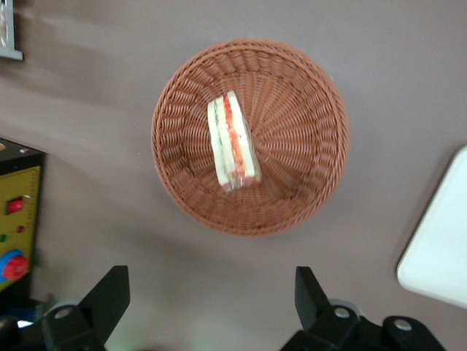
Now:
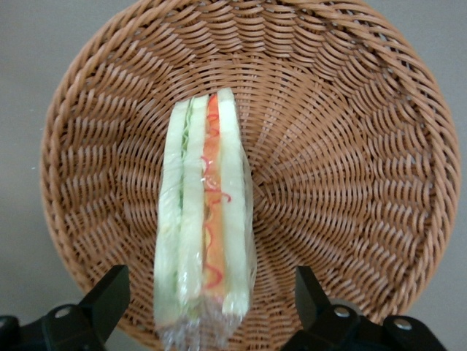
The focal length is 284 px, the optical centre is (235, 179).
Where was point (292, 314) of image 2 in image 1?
[288, 203]
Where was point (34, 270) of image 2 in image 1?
[145, 210]
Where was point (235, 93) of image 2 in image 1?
[235, 92]
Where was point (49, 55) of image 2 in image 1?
[140, 92]
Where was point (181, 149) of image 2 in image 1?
[216, 122]
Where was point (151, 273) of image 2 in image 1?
[209, 195]
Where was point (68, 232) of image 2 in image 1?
[167, 175]
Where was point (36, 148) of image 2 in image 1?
[139, 142]
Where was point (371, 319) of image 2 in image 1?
[323, 190]
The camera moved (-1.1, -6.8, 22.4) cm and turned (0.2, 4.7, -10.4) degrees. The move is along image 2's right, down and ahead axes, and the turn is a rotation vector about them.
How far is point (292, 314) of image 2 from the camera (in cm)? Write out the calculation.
Same point in image 1: (288, 203)
Lens distortion: small
With the camera's turn undone = (288, 203) rotated by (-0.2, -4.7, 10.4) degrees = (259, 211)
Parallax in y = 211 - 314 = -103 px
Pixels from centre = 211 - 179 = 32 px
Depth = (focal length * move down - pixels from centre * move ahead) / parallax = (284 * (-6.8) - 32 * 22.4) / (-103) = (-1931.2 - 716.8) / (-103) = -2648 / (-103) = 25.7 cm
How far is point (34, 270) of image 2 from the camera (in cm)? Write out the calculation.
Same point in image 1: (145, 210)
Lens distortion: small
With the camera's turn undone = (145, 210) rotated by (-0.2, -4.7, 10.4) degrees = (114, 193)
Parallax in x = 114 - 34 = 80 px
Pixels from centre = 114 - 235 = -121 px
Depth = (focal length * move right - pixels from centre * move ahead) / parallax = (284 * (-1.1) - (-121) * 22.4) / 80 = (-312.4 - (-2710.4)) / 80 = 2398 / 80 = 30.0 cm
